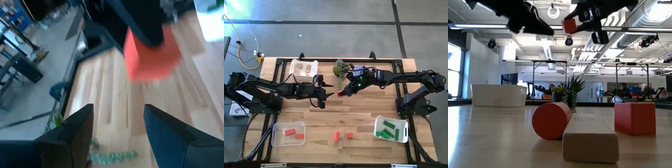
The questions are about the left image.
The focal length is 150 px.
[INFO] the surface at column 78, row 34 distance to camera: 3.95 m.
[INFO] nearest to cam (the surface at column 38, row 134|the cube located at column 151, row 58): The cube located at column 151, row 58.
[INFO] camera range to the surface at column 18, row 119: 2.73 m.
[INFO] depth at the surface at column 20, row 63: 3.15 m.
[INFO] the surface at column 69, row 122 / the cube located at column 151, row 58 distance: 0.07 m.
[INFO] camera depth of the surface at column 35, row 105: 2.75 m.
